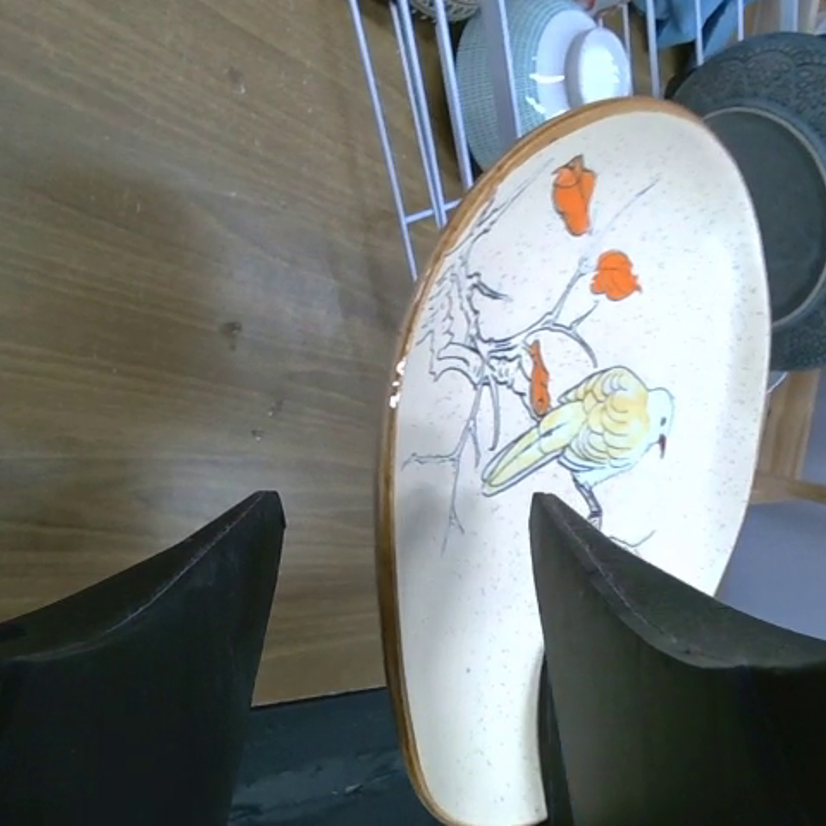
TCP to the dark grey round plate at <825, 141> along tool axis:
0.28 m
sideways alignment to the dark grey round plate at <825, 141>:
right 0.23 m
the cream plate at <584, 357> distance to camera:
0.19 m
